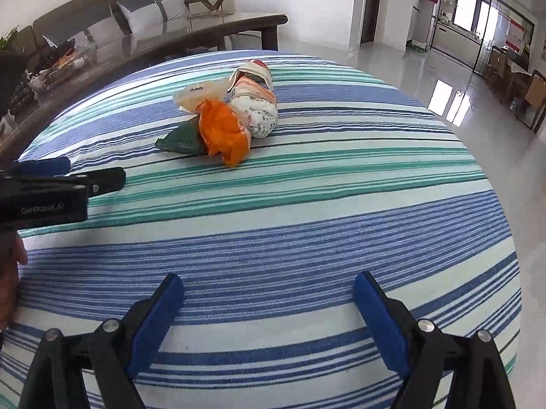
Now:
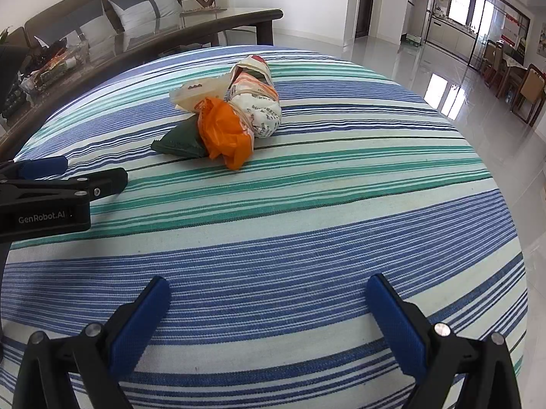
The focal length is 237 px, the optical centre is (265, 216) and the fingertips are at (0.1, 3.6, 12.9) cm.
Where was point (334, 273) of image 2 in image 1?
[321, 262]
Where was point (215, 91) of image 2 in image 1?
[215, 93]
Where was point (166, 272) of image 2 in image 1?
[164, 258]
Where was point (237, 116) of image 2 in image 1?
[235, 117]
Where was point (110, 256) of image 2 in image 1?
[113, 243]
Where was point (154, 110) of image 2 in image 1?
[159, 111]
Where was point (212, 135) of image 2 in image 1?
[211, 134]
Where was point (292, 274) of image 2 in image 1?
[281, 262]
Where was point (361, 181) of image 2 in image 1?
[352, 178]
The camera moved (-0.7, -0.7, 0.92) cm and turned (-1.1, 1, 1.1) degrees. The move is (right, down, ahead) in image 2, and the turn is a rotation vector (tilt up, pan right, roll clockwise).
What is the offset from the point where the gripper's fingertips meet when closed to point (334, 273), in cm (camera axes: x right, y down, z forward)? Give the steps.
Same point in image 1: (321, 262)
Lens distortion: too large to triangulate
Depth: about 11.4 cm
Right of the camera: about 3.5 cm
Down from the camera: about 2.9 cm
From the fingertips = (right, down, depth) - fingertips = (3.5, 2.9, 11.4) - (0.1, 3.6, 12.9) = (3.4, -0.7, -1.5) cm
Between the fingers? maybe
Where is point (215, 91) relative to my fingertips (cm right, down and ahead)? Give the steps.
Same point in image 1: (215, 93)
Lens distortion: too large to triangulate
Depth: about 14.3 cm
Right of the camera: about -3.4 cm
Down from the camera: about -8.5 cm
From the fingertips = (right, down, depth) - fingertips = (-3.4, -8.5, 14.3) - (0.1, 3.6, 12.9) = (-3.5, -12.1, 1.4) cm
Between the fingers? no
